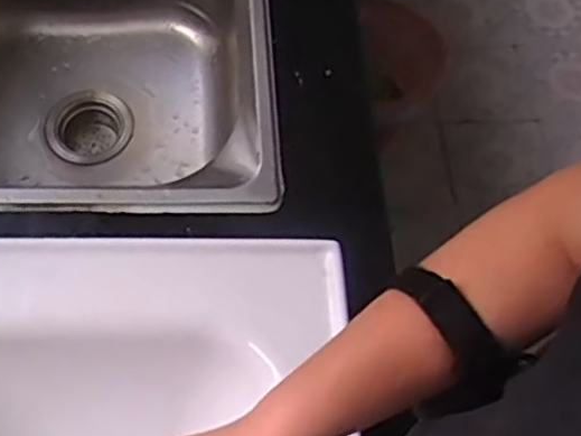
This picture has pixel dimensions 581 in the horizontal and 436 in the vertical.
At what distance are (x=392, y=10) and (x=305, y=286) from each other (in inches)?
40.94

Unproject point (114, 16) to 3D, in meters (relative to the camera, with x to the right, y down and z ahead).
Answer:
(-0.231, -0.266, 0.935)

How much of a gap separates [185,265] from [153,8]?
0.47 m

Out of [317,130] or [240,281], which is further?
[317,130]

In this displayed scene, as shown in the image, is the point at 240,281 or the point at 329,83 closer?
the point at 240,281

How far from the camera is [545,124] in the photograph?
5.874 feet

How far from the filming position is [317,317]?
61.6 cm

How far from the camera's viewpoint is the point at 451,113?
169.0 cm

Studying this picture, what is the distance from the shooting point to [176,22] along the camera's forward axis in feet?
3.09

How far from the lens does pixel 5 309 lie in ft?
1.87

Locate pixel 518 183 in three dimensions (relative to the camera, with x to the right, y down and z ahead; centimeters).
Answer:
(47.8, -8.3, 173.9)

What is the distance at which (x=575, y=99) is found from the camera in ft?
6.01

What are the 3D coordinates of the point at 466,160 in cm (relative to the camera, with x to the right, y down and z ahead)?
(36.7, -13.1, 171.6)

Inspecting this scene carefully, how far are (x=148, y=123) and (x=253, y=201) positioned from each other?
307 mm

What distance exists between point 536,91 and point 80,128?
1.22 meters

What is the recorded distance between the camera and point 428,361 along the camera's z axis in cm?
43.3

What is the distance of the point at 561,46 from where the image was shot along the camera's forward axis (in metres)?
1.92

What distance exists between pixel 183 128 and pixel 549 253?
0.57m

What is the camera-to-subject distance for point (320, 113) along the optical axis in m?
0.74

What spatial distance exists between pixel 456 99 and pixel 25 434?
128.5 centimetres
